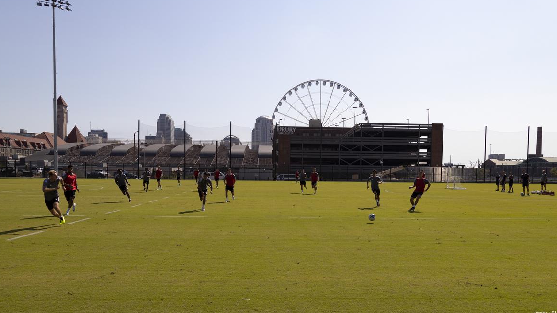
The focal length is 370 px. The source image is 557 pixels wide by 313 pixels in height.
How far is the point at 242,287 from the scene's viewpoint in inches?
233

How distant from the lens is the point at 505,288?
5926 mm

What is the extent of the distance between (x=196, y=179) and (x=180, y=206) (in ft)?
80.0

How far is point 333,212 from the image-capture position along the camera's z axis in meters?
16.0

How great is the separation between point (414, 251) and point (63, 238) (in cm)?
894

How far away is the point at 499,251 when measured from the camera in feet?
27.7

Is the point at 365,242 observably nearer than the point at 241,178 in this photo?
Yes

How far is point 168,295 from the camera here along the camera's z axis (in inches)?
219

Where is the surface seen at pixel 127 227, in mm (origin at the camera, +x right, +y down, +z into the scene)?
(-4816, 2251, 11718)

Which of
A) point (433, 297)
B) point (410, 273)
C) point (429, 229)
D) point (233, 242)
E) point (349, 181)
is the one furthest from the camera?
point (349, 181)

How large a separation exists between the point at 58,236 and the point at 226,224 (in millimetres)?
4863

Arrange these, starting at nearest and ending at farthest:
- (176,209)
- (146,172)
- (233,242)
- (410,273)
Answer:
(410,273) → (233,242) → (176,209) → (146,172)

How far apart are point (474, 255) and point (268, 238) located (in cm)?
495

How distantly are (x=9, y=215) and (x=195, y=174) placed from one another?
24071mm

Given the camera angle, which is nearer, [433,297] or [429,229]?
[433,297]

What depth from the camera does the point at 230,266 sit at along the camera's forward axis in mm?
7085

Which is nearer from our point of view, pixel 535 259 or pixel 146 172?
pixel 535 259

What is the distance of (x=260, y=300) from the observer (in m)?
5.35

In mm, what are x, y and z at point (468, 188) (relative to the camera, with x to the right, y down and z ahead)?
(20741, 3548, 40052)

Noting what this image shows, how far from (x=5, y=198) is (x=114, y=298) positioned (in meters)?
21.8

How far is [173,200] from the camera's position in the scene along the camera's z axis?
21688mm

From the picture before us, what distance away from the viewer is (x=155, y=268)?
6992 millimetres

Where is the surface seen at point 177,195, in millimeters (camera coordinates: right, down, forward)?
(-6896, 2703, 25099)
